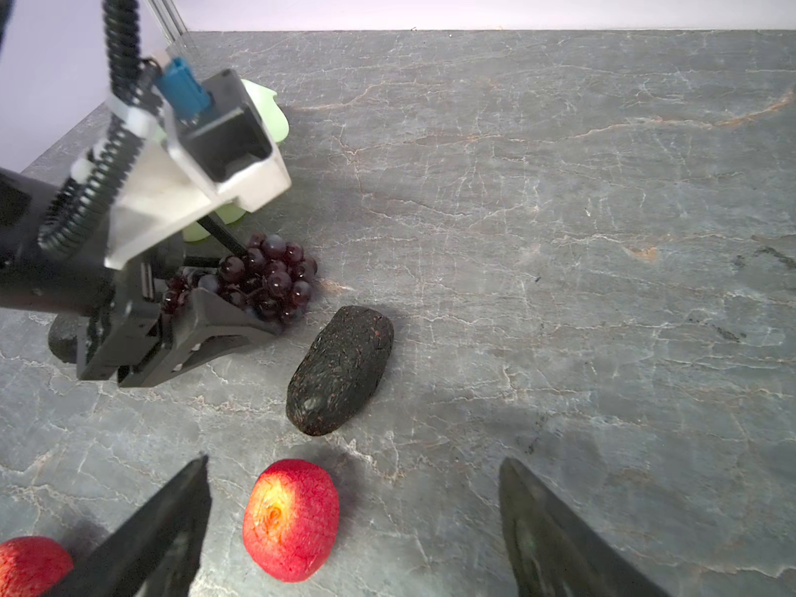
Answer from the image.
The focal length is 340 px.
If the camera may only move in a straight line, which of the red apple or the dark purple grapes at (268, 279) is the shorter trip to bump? the red apple
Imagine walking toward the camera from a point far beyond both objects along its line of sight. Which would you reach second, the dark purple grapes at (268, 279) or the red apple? the red apple
